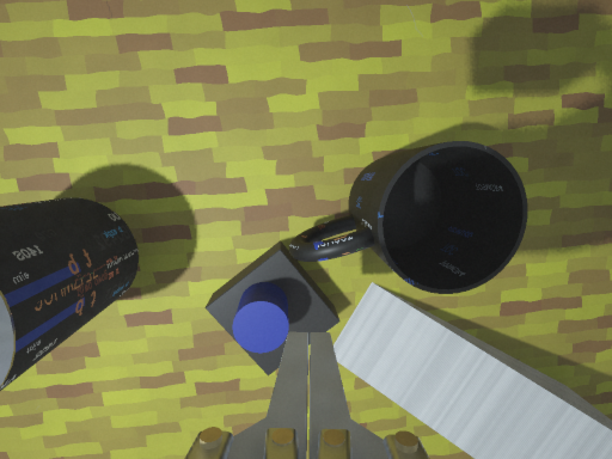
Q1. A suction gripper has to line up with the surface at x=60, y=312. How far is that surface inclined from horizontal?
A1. 90°.

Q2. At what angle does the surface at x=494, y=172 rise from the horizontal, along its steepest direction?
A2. 90°.

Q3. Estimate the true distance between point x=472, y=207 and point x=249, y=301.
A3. 0.137m.

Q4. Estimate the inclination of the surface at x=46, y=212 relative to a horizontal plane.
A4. 90°.

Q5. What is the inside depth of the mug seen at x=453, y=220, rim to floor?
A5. 0.073m.

